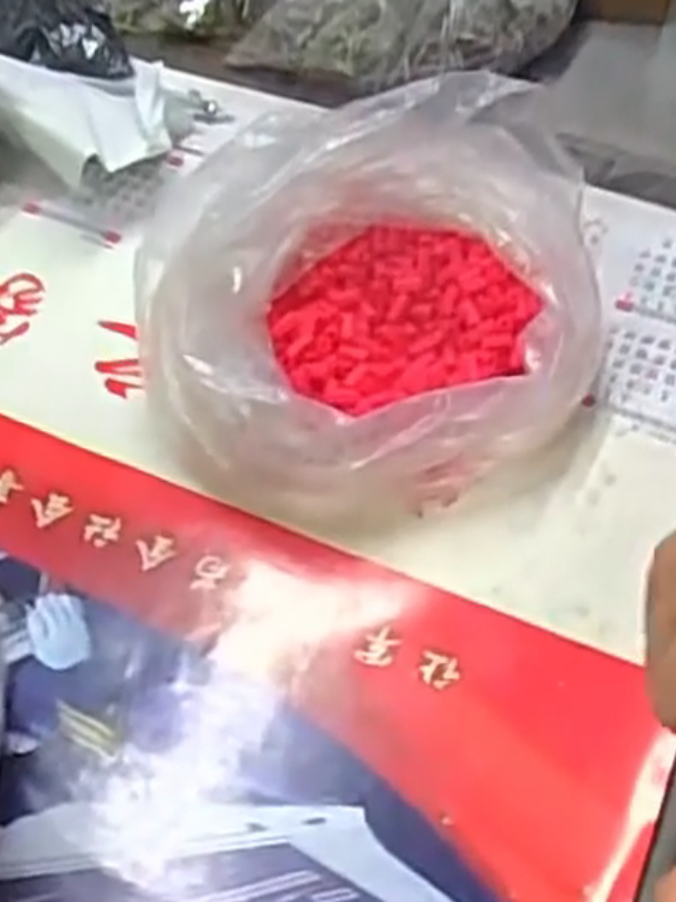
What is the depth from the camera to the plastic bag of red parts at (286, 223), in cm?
54.3
